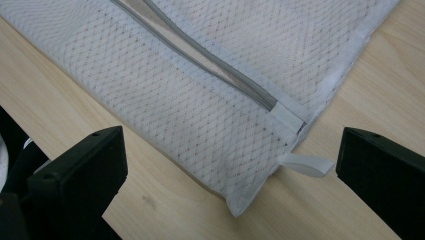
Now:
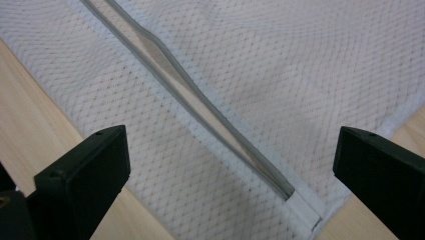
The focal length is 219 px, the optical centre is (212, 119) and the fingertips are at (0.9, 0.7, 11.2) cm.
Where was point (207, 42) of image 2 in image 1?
out of view
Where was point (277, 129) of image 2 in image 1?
[255, 51]
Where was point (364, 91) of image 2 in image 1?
[336, 3]
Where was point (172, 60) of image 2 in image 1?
[149, 2]
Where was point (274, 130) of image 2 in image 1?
[252, 52]
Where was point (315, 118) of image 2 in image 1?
[290, 36]
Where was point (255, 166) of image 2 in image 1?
[236, 85]
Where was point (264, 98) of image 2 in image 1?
[239, 26]
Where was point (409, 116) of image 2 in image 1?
[382, 19]
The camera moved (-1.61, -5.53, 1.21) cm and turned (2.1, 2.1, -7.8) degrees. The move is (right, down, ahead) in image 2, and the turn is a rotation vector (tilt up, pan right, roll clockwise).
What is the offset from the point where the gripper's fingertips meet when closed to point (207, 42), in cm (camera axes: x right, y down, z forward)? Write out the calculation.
Match in image 1: out of view, so can't triangulate
Estimated depth ≈ 19.4 cm
Right of the camera = (x − centre x) × depth ÷ focal length = (207 − 212) × 19.4 ÷ 219 = -0.4 cm
Down from the camera = (y − centre y) × depth ÷ focal length = (42 − 119) × 19.4 ÷ 219 = -6.8 cm
Offset = (right, down, depth) − fingertips = (-0.4, -6.8, 19.4) − (0.9, 0.7, 11.2) = (-1.3, -7.5, 8.2) cm
Is that point where the fingertips would close? no
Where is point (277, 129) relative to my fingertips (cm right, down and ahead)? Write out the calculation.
Match in image 1: (255, 51)
Lens distortion: small
With the camera's turn undone = (255, 51) rotated by (-2.1, -2.1, 7.8) degrees = (254, 66)
Disparity in y = 66 − 129 = -63 px
Pixels from centre = 66 − 119 = -53 px
Depth = (focal length × move down − pixels from centre × move ahead) ÷ disparity = (219 × (-5.53) − (-53) × 1.21) ÷ (-63) = (-1211.07 − (-64.13)) ÷ (-63) = -1146.94 ÷ (-63) = 18.2 cm
Right of the camera = (x − centre x) × depth ÷ focal length = (277 − 212) × 18.2 ÷ 219 = 5.4 cm
Down from the camera = (y − centre y) × depth ÷ focal length = (129 − 119) × 18.2 ÷ 219 = 0.8 cm
Offset = (right, down, depth) − fingertips = (5.4, 0.8, 18.2) − (0.9, 0.7, 11.2) = (4.5, 0.1, 7.0) cm
Is that point where the fingertips would close? no
